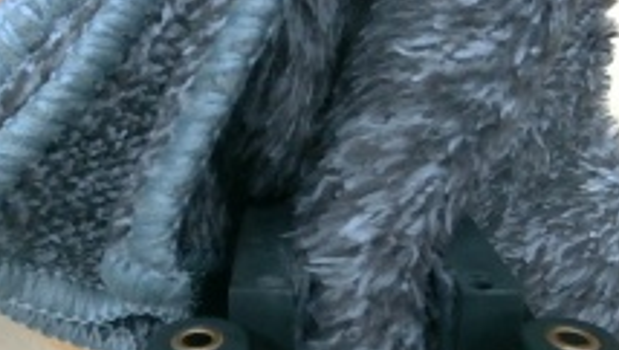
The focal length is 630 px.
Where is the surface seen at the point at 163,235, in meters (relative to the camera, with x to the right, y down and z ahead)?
(-0.018, 0.007, 0.075)

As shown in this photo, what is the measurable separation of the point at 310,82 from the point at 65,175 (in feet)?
0.111

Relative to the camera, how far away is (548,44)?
87 mm

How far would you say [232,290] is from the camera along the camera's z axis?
71mm

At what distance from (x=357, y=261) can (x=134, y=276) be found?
27 millimetres

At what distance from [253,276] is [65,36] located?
0.035 meters

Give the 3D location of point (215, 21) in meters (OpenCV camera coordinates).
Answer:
(-0.011, -0.018, 0.074)

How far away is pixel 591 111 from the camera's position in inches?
4.53

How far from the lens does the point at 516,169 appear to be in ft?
0.326

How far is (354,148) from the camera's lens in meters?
0.083

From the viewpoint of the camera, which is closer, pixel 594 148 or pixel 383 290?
pixel 383 290

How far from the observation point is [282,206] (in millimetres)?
90

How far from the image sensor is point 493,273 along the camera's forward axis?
7.7cm

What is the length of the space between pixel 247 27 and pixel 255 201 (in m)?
0.026

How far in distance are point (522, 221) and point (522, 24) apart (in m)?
0.033

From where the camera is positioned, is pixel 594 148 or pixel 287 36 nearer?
pixel 287 36

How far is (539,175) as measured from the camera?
0.349ft

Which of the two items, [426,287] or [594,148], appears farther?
[594,148]

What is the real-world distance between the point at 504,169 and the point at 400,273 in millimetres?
29

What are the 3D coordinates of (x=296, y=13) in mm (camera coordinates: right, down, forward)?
(-2, -20, 80)

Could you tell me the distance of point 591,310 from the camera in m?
0.097
